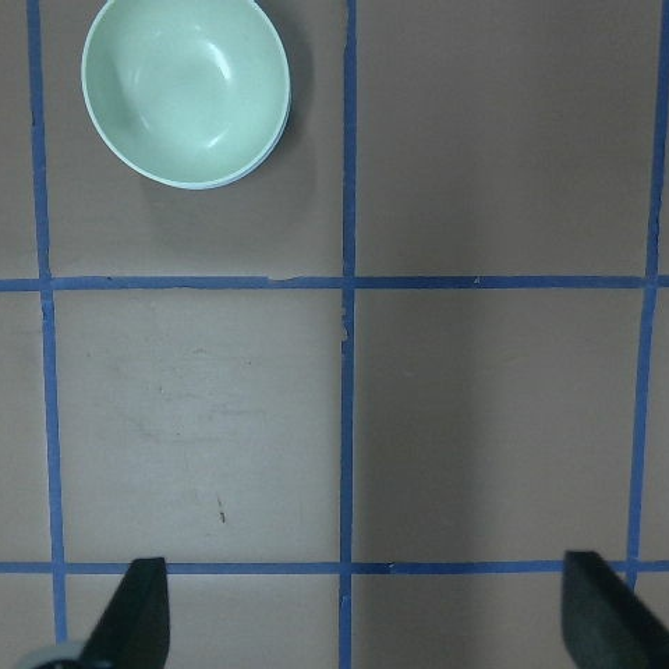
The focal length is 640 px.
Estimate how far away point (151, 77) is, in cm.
48.0
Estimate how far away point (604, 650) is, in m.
0.12
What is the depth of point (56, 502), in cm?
53.6
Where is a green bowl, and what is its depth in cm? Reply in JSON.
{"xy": [184, 77], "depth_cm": 48.5}
